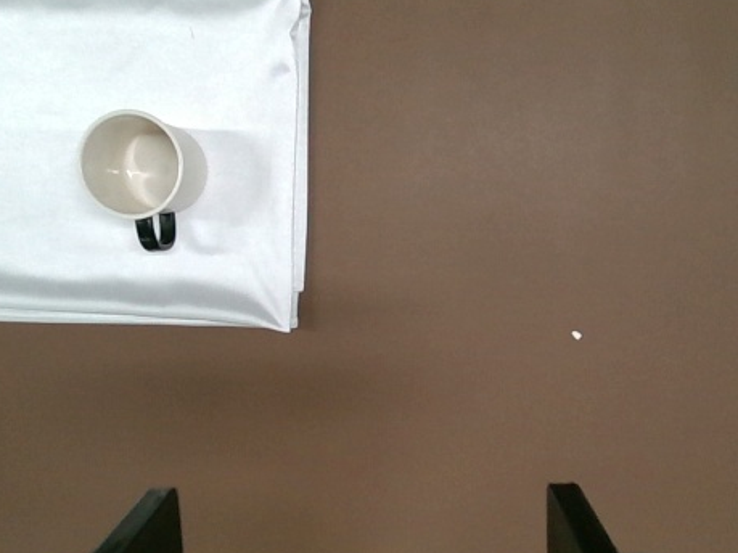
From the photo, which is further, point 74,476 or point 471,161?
point 74,476

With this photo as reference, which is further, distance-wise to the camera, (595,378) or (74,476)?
(74,476)

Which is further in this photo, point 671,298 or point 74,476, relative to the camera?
point 74,476

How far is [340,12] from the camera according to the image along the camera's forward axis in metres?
0.605

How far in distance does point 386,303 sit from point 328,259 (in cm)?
7.3

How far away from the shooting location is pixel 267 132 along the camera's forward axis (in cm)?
61.8

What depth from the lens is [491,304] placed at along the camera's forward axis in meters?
0.626

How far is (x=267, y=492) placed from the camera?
66.3cm

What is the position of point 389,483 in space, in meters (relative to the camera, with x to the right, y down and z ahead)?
(0.022, 0.216, 0.653)

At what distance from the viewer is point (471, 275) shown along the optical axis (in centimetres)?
62.4

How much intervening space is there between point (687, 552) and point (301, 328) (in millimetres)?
472

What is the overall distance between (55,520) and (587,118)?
0.693 m

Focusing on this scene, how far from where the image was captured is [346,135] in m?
0.618

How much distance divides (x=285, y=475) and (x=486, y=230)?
32.9 centimetres

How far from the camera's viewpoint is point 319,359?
2.111 feet

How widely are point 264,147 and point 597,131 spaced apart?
329 millimetres

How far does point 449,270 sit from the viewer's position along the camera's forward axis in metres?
0.625

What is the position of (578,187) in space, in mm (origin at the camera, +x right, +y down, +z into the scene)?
(208, -89, 608)

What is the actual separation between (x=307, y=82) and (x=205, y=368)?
0.308 m

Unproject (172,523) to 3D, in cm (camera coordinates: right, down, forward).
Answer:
(-4.6, 5.8, 15.0)

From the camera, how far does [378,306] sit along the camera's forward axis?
63.4 cm
